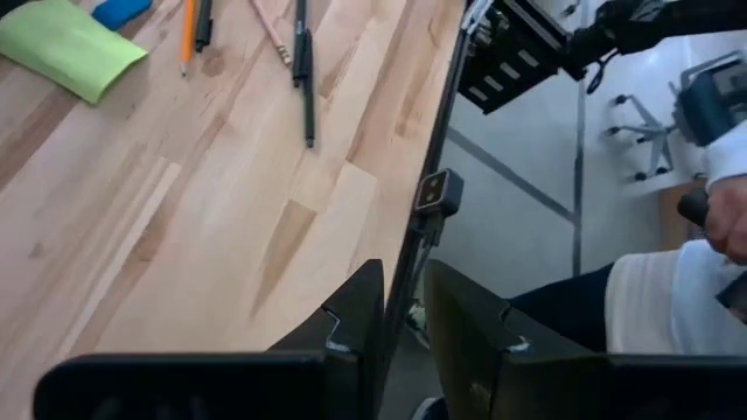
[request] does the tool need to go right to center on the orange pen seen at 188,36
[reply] no
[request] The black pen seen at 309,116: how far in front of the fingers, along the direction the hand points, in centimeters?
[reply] 31.0 centimeters
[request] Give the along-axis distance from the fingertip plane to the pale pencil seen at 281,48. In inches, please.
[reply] 13.5 inches
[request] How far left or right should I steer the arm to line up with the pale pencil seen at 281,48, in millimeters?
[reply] left 113 millimeters
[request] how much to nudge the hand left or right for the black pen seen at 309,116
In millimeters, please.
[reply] left 81 millimeters
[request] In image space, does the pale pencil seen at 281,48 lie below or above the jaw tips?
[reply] above
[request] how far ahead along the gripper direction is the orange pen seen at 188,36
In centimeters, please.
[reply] 29.2 centimeters
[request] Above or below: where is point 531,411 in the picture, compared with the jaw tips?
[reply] below
